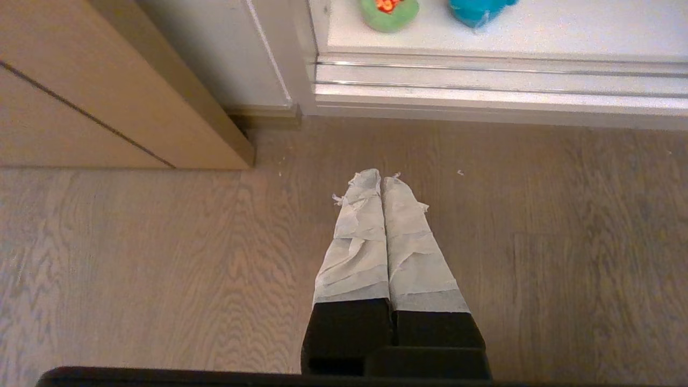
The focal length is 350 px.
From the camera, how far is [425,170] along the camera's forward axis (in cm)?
68.0

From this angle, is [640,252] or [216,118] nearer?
[216,118]

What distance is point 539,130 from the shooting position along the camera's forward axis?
68.9cm

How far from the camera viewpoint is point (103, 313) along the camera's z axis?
64.8 centimetres

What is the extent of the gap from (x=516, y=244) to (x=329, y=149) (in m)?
0.40

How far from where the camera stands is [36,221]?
693mm

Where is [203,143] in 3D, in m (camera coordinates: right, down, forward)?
(-0.219, -0.085, 0.539)

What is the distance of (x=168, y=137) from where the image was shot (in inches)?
20.40

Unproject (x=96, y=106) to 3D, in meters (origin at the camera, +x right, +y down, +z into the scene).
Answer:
(-0.307, -0.113, 0.425)

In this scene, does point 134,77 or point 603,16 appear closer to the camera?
point 134,77

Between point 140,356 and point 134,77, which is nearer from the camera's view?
point 134,77

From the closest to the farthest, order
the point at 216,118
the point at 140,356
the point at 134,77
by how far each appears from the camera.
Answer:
the point at 134,77 → the point at 216,118 → the point at 140,356

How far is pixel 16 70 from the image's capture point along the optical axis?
1.168 ft

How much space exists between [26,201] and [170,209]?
0.31m

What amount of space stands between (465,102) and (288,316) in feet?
1.67

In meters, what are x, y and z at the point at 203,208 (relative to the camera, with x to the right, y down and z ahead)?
(-0.277, 0.020, 0.681)

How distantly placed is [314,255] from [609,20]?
0.71m

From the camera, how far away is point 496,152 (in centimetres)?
68.3

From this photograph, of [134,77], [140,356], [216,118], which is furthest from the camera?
[140,356]

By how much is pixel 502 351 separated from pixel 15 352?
0.89 m

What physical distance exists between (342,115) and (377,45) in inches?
5.80

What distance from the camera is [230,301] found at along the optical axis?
639 millimetres

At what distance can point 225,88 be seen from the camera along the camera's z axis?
59.4 cm
